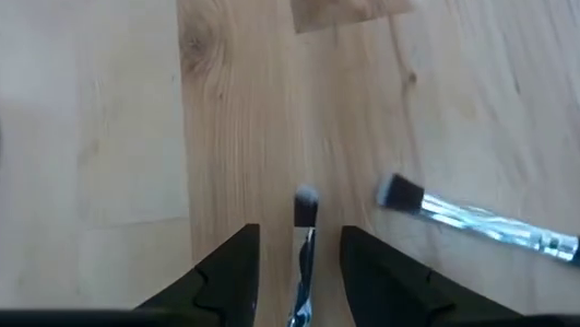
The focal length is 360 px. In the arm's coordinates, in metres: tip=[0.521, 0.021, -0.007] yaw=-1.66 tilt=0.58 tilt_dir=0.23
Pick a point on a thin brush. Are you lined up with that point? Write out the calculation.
Thin brush: pixel (305, 210)
Going straight down, the gripper lands at: (302, 239)
Gap right in the picture ≈ 0.001 m
Gap up in the picture ≈ 0.008 m
Picture right, in the arm's axes = (cos(yaw), sin(yaw)) = (cos(-1.66), sin(-1.66)) = (-0.089, -0.996)
Picture up, in the arm's axes = (-sin(yaw), cos(yaw)) = (0.996, -0.089)
Move = gap right × picture right + gap up × picture up = 0.001 × (-0.089, -0.996) + 0.008 × (0.996, -0.089) = (0.008, -0.002) m
New position = tip + move = (0.521, 0.021) + (0.008, -0.002) = (0.529, 0.019) m
Distance to move = √(0.008² + (-0.002)²) = 0.008 m
Lined up (within 0.02 m)? 0.008 < 0.02, so yes
